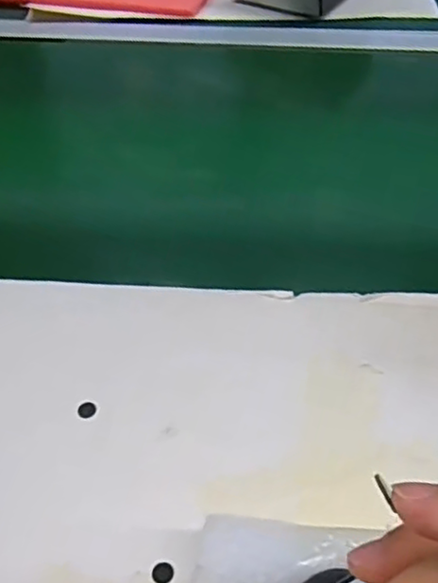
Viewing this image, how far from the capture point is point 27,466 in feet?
1.20

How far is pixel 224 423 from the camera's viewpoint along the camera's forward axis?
1.219 ft

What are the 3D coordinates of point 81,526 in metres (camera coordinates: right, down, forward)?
(-0.071, 0.123, 0.339)

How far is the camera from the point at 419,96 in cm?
115.7

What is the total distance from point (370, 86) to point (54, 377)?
97.2 centimetres

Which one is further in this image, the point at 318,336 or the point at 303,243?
the point at 303,243

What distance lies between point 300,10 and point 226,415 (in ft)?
1.74

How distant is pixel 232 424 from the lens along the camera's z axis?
14.57 inches

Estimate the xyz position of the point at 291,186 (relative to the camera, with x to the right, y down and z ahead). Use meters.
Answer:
(0.151, -0.219, 1.310)

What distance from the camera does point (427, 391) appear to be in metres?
0.37

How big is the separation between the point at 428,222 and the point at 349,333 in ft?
3.08

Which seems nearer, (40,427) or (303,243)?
(40,427)

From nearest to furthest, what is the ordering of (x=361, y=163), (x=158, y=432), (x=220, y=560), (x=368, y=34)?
(x=220, y=560) < (x=158, y=432) < (x=368, y=34) < (x=361, y=163)

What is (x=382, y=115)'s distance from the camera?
3.932 feet

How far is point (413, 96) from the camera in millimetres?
1159

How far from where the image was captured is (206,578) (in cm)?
27.5

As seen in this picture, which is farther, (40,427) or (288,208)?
(288,208)

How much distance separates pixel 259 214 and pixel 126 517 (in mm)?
1056

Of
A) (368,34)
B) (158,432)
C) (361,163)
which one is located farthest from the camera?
(361,163)

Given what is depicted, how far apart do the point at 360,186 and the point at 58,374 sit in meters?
0.99

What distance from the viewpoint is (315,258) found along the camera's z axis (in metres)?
1.35

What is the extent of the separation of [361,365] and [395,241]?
96.3 centimetres

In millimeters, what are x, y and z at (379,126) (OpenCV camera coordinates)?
(311, -320, 1209)
